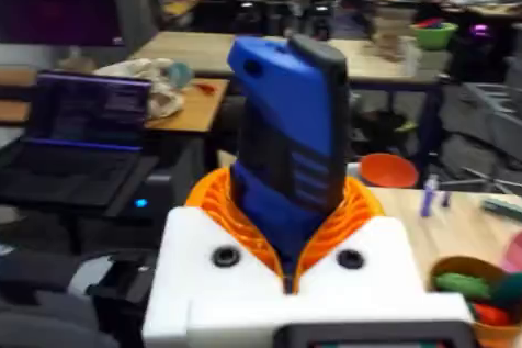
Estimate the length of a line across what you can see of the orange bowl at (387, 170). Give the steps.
Real size ≈ 15.1 cm
Edges: (360, 166), (417, 174)
Size in pixels = √((417 − 360)² + (174 − 166)²) = 58 px
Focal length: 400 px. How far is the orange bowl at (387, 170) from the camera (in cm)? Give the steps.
Distance = focal length × real size ÷ size in pixels = 400 × 15.1 ÷ 58 = 104.1 cm
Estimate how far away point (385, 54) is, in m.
2.51
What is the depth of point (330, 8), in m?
2.73
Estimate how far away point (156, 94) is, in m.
1.39
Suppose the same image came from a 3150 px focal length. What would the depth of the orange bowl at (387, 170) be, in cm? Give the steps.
Distance = focal length × real size ÷ size in pixels = 3150 × 15.1 ÷ 58 = 820.1 cm
